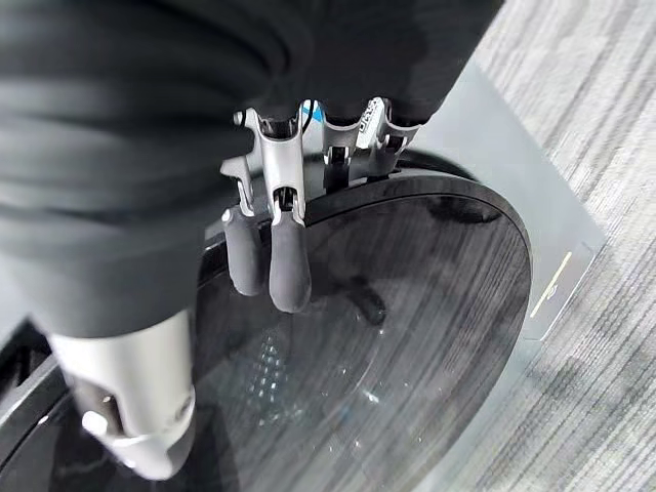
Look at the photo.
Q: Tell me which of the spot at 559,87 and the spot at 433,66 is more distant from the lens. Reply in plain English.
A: For the spot at 559,87 versus the spot at 433,66, the deeper object is the spot at 559,87.
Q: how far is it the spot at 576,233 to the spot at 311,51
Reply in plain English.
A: Measured point to point, the spot at 576,233 and the spot at 311,51 are 48.8 cm apart.
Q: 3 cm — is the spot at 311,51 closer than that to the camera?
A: No
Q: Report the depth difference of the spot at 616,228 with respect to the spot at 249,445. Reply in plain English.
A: Relative to the spot at 249,445, the spot at 616,228 is further back by 23.6 cm.
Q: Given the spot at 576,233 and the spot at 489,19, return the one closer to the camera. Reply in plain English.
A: In the comparison between the spot at 576,233 and the spot at 489,19, the closer to the camera is the spot at 489,19.
